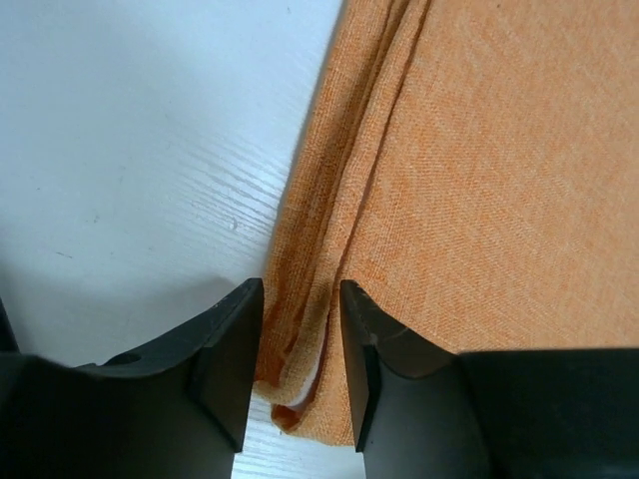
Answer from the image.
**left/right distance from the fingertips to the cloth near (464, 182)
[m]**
0.084 m right.

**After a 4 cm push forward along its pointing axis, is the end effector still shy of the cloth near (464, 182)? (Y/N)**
Y.

